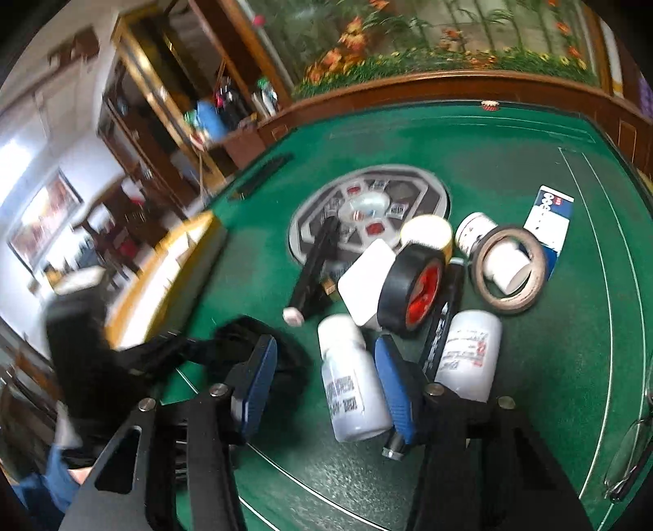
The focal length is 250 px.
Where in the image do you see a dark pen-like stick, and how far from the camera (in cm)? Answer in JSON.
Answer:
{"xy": [445, 311], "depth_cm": 15.2}

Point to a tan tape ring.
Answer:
(510, 270)

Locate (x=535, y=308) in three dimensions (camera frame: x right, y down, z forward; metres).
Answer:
(0.152, 0.024, 0.134)

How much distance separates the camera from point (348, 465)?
0.409 feet

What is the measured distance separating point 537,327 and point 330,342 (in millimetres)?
147

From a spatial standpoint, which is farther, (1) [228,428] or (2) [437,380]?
(2) [437,380]

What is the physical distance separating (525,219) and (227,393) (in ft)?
0.87

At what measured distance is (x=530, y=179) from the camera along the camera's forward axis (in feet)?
0.67

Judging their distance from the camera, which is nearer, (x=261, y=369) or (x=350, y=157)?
(x=261, y=369)

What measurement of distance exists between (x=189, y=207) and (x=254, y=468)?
13.009ft

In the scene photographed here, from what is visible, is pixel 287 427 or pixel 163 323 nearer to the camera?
pixel 287 427

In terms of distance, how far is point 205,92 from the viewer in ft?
5.28

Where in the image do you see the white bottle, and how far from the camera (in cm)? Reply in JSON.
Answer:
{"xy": [351, 384], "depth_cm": 13.0}

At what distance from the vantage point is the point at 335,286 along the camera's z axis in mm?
203

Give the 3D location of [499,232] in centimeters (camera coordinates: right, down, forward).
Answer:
(11.0, -2.7, 13.0)

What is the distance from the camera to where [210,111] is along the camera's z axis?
142.6 centimetres

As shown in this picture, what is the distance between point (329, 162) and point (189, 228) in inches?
10.58

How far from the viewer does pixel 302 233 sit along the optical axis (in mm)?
298

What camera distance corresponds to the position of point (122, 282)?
2.86 meters

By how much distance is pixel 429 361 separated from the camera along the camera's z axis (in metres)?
0.14
